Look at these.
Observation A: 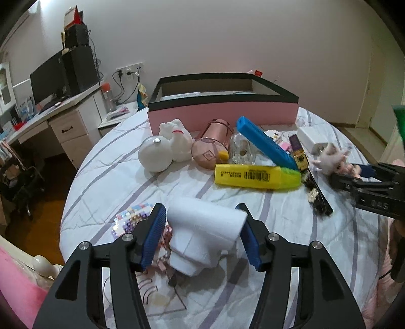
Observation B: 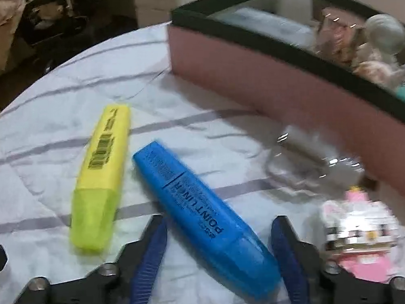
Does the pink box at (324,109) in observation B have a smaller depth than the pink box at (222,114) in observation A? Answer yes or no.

Yes.

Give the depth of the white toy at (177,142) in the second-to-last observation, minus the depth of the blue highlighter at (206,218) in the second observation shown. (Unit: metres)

0.07

